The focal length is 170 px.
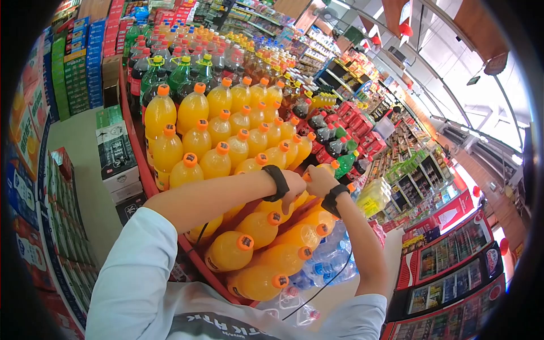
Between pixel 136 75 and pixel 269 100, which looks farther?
pixel 269 100

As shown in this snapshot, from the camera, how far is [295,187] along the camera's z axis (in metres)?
0.356

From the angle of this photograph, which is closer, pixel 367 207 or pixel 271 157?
pixel 271 157

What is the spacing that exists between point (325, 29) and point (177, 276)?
966.7 cm

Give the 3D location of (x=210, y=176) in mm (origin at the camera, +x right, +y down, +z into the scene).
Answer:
(-151, 23, 415)

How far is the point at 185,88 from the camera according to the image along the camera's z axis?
1.535 feet

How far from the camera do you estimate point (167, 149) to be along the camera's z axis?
0.366 m

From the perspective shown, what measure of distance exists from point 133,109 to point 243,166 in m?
0.550

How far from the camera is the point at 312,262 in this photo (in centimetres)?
55.4

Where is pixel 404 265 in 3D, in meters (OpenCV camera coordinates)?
(2.376, 1.757, 2.032)

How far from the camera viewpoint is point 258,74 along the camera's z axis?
966mm

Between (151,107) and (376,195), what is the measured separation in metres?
0.904

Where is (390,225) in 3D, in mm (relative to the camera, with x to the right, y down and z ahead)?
(1888, 935, 2159)

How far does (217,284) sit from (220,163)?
34.3 cm

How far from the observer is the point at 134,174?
0.590 m

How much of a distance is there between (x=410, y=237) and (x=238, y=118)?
3948 mm

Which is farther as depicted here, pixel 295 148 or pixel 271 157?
pixel 295 148

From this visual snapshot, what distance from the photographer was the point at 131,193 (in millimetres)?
653

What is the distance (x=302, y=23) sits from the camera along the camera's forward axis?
2341 millimetres

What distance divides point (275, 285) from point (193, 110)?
1.486 ft

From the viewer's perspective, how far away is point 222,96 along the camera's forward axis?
505 millimetres
